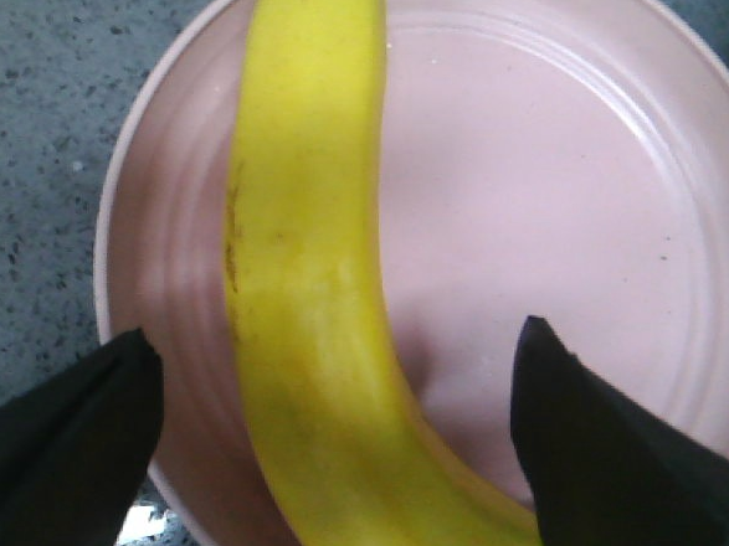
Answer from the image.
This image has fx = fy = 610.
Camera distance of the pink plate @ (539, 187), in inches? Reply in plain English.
It's about 7.7 inches away.
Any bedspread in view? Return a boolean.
false
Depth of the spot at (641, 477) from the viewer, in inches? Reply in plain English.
3.1 inches.
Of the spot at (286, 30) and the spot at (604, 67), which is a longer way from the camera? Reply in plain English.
the spot at (604, 67)
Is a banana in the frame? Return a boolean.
true
